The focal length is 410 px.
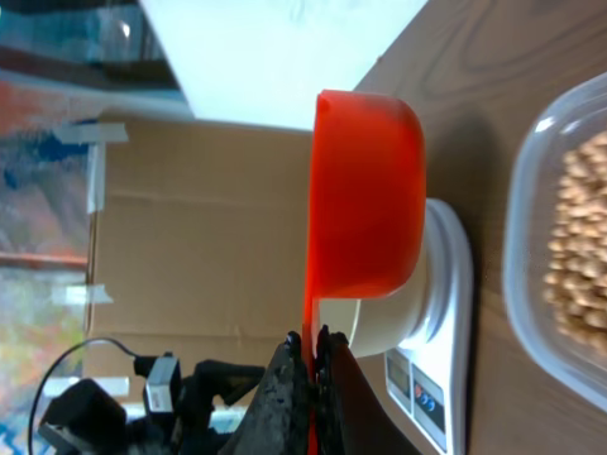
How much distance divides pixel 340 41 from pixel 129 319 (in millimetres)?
918

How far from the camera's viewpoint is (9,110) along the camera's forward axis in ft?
3.546

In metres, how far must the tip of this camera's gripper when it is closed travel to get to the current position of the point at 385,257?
0.034

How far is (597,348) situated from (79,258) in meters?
1.193

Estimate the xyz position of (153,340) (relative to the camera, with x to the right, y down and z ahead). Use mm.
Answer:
(-417, 315, 1138)

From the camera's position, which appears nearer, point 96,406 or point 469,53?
point 469,53

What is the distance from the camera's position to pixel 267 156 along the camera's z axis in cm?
116.0

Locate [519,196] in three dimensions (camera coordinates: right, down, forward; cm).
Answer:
(9.8, -1.4, 18.6)

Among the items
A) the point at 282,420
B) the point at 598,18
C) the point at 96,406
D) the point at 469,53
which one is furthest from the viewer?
the point at 96,406

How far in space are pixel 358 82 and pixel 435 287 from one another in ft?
1.730

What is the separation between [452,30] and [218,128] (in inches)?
32.55

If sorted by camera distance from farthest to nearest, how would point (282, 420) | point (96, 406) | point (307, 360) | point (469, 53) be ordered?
point (96, 406) → point (469, 53) → point (307, 360) → point (282, 420)

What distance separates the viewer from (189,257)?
1139 millimetres

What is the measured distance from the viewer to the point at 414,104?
49.4 cm

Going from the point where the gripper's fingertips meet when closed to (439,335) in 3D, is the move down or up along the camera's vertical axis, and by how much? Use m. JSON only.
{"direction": "down", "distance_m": 0.058}

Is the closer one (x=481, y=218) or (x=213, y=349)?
(x=481, y=218)

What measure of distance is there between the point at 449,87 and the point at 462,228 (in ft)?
0.494

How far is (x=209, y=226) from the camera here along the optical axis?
1.142 m

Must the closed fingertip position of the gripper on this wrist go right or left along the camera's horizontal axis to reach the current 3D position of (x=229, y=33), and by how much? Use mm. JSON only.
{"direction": "left", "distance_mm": 108}

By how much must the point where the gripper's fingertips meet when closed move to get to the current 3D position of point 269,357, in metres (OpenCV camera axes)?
(-0.095, 0.339, 1.089)

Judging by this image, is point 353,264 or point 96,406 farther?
point 96,406

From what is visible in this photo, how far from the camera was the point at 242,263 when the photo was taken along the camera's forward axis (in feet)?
3.808

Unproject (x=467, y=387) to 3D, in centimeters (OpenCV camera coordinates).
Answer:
(13.7, 13.4, 34.4)

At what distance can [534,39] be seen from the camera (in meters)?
0.288

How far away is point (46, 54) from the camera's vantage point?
3.556 feet

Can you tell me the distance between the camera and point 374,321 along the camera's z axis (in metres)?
0.325

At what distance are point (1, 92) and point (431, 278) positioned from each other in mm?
1241
